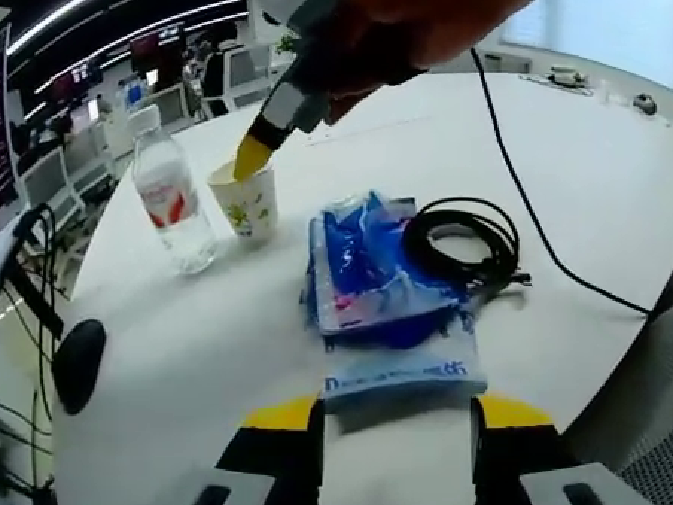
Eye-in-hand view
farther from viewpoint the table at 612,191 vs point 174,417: the table at 612,191
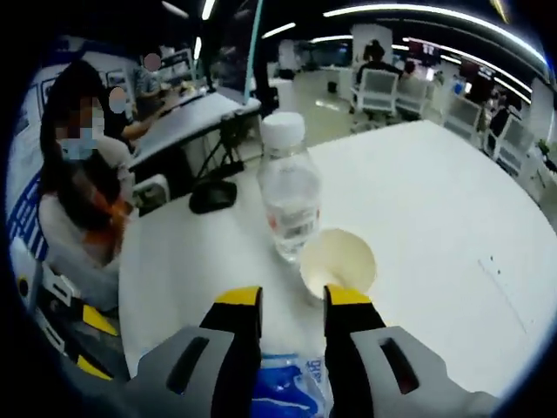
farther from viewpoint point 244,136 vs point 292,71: point 292,71
